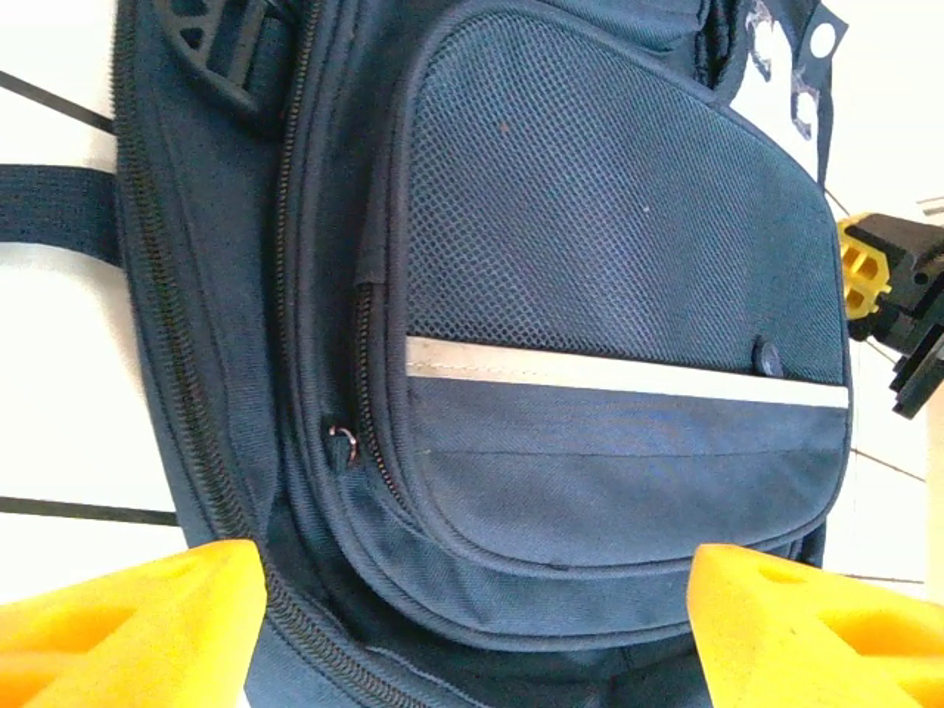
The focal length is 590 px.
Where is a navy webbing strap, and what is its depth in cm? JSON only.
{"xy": [61, 207], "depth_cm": 14.6}
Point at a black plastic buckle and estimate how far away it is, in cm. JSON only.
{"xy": [233, 44], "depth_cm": 16.8}
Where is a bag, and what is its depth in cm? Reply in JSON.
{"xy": [483, 266], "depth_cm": 15.7}
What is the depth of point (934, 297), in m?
0.271
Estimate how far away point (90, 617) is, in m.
0.072
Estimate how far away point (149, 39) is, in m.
0.154
